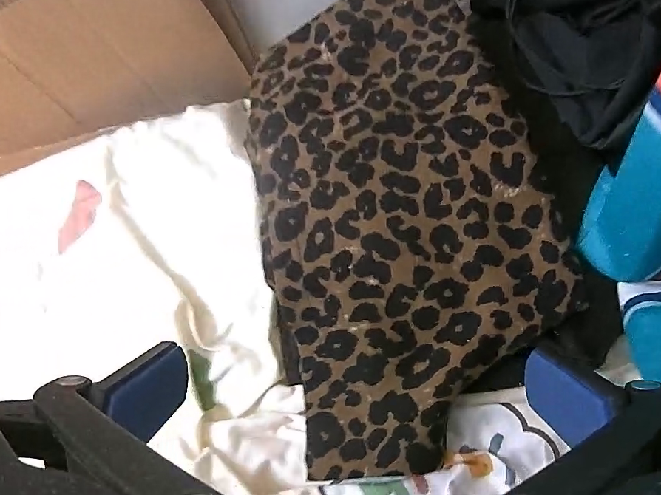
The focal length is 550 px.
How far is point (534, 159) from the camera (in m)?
0.375
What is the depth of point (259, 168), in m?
0.390
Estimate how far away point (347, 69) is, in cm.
41.8
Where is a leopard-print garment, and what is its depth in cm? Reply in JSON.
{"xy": [415, 250], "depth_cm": 35.3}
